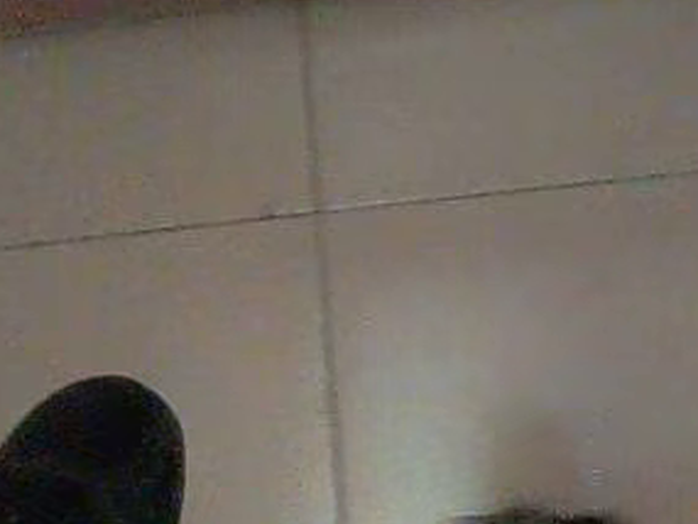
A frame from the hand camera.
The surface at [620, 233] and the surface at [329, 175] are 191 millimetres apart.
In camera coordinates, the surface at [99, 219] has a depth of 687 millimetres.
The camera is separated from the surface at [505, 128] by 628 millimetres.
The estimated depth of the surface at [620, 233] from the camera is 614 millimetres.
